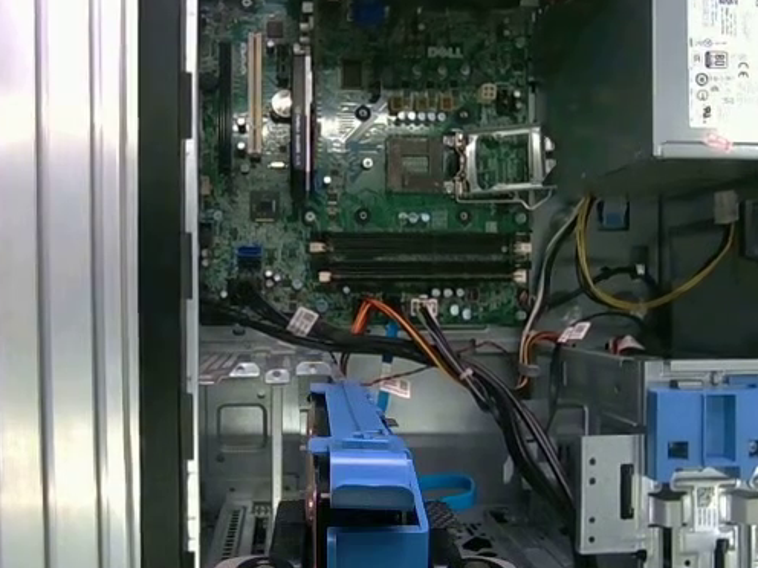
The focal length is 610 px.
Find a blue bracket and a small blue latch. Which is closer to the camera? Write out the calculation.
Blue bracket: pixel (379, 548), depth: about 12.4 cm
Small blue latch: pixel (746, 426), depth: about 30.2 cm
Depths: 12.4 < 30.2
Closer: blue bracket
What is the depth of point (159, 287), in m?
0.282
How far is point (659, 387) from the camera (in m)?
0.309
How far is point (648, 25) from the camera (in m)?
0.316
